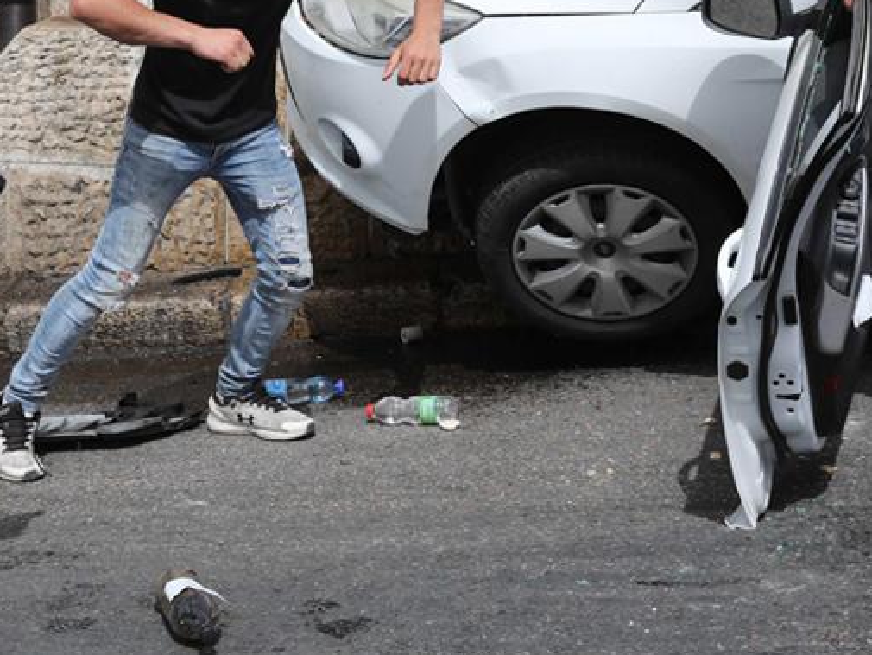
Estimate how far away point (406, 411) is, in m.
5.902
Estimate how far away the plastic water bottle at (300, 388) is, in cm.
621.5
